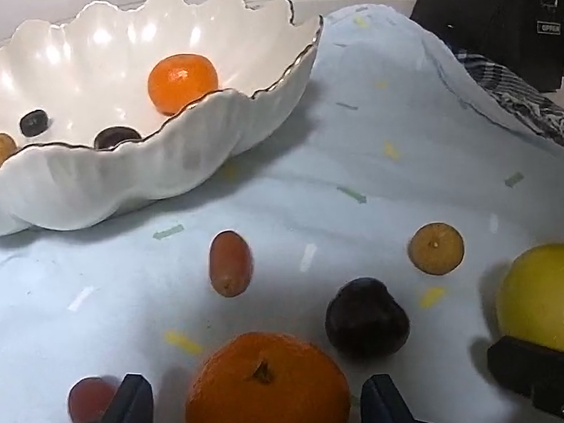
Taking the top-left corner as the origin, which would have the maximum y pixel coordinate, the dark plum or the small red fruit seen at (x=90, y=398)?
The small red fruit
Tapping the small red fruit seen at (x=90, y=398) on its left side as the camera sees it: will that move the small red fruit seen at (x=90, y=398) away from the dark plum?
No
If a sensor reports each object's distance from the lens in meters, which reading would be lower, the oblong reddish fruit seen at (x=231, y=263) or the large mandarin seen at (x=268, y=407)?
The large mandarin
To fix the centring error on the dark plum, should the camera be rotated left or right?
Right
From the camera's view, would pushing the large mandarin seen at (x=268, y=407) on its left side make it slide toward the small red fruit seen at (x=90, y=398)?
No
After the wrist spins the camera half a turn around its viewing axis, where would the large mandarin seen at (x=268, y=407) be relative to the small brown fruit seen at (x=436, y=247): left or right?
Right
